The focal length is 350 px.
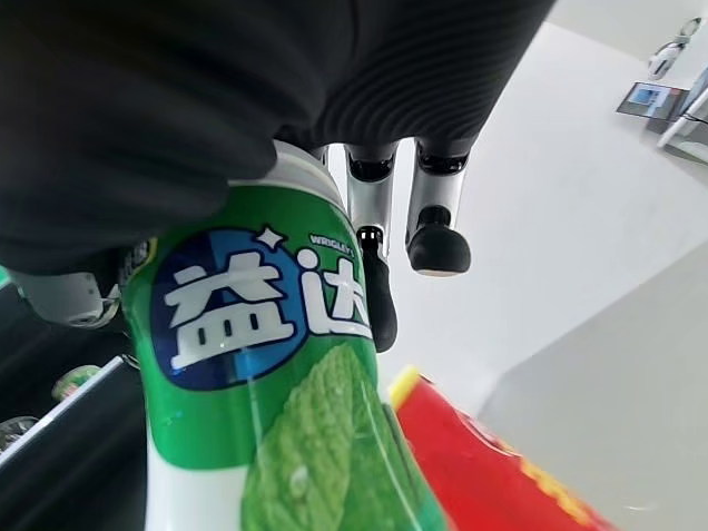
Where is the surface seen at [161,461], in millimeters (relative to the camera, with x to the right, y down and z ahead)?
(-35, 35, 60)

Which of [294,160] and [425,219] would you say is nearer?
[294,160]

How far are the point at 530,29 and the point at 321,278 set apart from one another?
0.196 ft

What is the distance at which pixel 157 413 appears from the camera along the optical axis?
0.06 meters

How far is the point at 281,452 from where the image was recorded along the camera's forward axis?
60mm

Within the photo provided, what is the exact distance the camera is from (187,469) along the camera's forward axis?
5.9 centimetres

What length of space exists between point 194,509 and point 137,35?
70 millimetres

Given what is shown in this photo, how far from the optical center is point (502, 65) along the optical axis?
72mm

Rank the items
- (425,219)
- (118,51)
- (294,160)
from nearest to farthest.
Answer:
(118,51)
(294,160)
(425,219)

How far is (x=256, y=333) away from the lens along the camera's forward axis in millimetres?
66

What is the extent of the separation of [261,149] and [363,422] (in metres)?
0.06

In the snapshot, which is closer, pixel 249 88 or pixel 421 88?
pixel 249 88

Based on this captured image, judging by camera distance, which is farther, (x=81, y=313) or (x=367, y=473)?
(x=81, y=313)

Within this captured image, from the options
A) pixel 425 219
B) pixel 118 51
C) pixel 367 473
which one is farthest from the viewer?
pixel 425 219

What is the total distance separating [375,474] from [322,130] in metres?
0.07

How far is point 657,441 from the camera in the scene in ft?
1.17

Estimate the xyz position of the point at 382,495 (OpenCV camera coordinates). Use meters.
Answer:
(0.005, 0.042, 0.063)

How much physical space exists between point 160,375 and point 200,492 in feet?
0.07

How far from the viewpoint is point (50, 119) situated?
0.149 ft

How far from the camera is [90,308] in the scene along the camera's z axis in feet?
0.29

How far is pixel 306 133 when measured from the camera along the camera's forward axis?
8.4 centimetres

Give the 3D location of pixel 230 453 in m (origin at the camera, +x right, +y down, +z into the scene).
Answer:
(-0.021, 0.033, 0.058)

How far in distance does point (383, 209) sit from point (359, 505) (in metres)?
0.11
